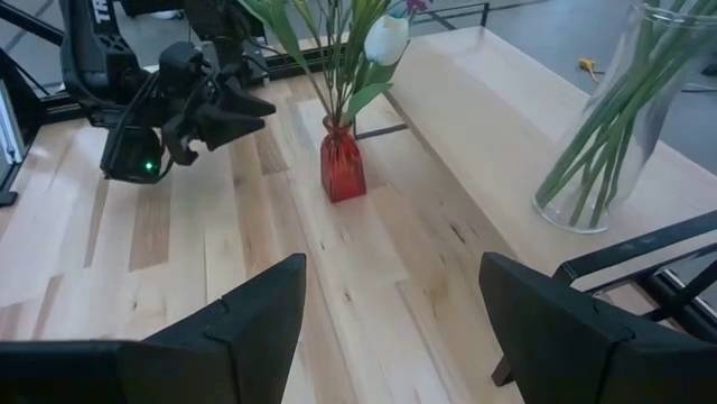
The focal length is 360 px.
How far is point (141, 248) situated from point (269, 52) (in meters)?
0.514

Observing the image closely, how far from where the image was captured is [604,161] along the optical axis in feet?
0.760

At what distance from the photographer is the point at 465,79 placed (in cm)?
42.0

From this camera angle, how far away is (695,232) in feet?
0.713

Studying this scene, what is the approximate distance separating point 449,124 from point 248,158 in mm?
334

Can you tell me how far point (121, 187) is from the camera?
528 millimetres

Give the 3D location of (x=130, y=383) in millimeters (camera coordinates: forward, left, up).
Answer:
(37, 23, -18)

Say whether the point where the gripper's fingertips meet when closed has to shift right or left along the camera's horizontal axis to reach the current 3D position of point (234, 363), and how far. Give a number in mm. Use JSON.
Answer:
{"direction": "left", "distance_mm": 31}

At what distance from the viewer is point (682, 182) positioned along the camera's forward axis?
29.0cm

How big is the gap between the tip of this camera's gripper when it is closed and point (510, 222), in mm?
188

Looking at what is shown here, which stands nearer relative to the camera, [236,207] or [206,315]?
[206,315]

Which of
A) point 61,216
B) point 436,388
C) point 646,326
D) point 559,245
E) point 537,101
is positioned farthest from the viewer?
point 61,216

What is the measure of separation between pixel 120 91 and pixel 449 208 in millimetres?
426

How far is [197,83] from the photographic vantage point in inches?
18.17

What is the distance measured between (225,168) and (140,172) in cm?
11.7

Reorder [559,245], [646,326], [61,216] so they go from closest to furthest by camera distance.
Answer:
[646,326] → [559,245] → [61,216]

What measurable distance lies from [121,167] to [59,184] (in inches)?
6.87

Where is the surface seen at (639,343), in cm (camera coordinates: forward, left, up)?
(5.7, -4.4, -2.2)

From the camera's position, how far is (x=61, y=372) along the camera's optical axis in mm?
36

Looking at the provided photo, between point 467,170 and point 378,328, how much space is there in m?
0.182

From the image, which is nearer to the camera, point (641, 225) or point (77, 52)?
point (641, 225)

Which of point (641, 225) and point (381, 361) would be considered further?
point (381, 361)

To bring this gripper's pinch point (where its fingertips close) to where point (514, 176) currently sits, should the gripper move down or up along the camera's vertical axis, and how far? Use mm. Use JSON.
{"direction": "up", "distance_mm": 41}

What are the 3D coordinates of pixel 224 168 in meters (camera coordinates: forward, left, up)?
(0.552, 0.204, 0.053)

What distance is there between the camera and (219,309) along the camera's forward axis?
7.0cm

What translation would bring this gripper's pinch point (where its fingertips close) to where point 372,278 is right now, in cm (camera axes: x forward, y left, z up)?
(30.1, -0.4, -6.5)

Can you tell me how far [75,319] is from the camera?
385 mm
